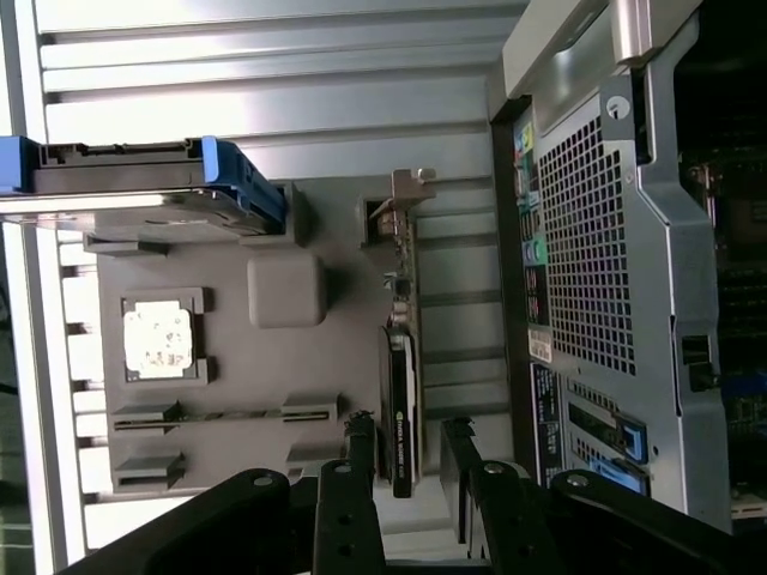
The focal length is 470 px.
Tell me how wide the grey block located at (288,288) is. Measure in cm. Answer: About 3.0cm across.
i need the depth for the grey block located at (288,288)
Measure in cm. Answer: Looks like 18.2cm.
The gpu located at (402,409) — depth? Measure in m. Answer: 0.249m from the camera.
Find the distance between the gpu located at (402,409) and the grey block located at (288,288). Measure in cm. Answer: It comes to 10.4cm.
